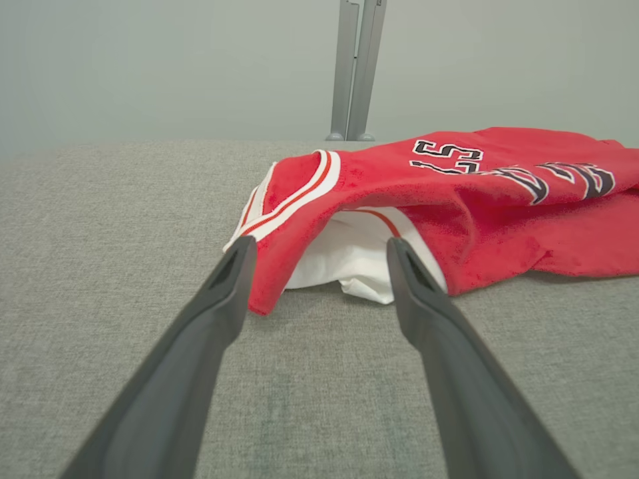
the spot at pixel [504, 30] camera depth ... 22 inches
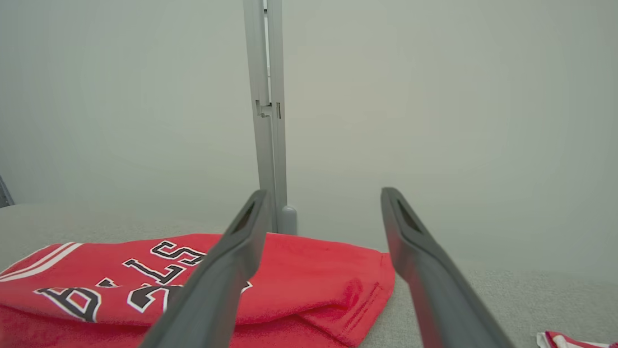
the spot at pixel [591, 291] camera depth ... 13 inches
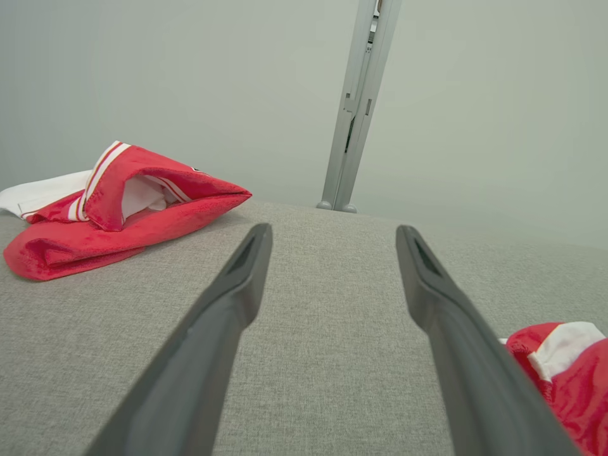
the spot at pixel [19, 123] camera depth ... 27 inches
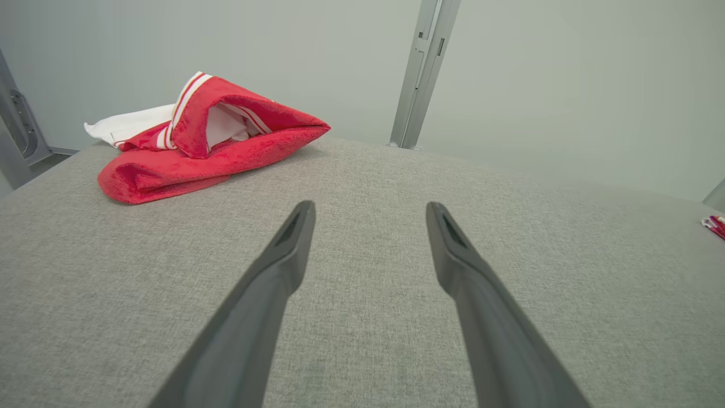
the spot at pixel [111, 36] camera depth ... 24 inches
